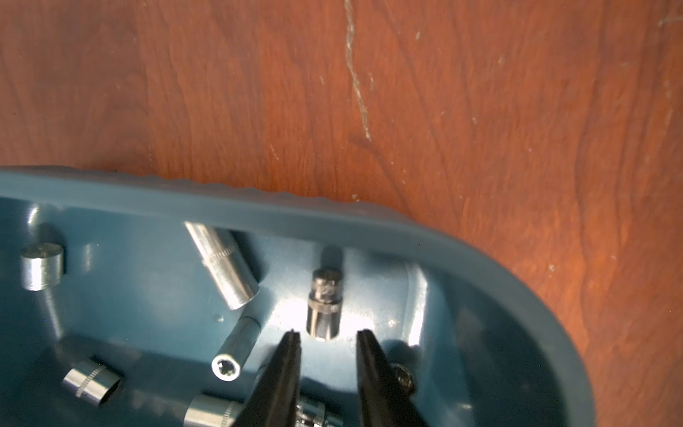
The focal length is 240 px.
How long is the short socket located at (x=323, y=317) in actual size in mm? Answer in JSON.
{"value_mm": 33}

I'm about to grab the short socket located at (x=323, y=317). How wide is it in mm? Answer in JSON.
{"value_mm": 16}

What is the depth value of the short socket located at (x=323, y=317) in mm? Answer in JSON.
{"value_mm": 114}

